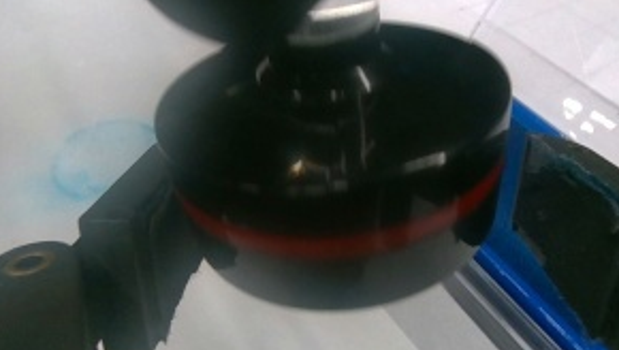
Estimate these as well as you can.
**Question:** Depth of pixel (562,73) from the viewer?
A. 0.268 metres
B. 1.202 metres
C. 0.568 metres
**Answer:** A

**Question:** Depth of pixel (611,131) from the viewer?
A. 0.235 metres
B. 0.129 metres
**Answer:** A

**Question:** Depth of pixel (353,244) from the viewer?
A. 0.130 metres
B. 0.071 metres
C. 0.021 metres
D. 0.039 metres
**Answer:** B

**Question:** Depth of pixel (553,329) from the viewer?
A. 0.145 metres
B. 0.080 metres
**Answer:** A

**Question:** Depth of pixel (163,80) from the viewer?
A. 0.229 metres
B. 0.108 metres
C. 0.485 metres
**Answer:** A

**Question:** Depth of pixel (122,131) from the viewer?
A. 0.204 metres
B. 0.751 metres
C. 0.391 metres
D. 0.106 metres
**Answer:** A

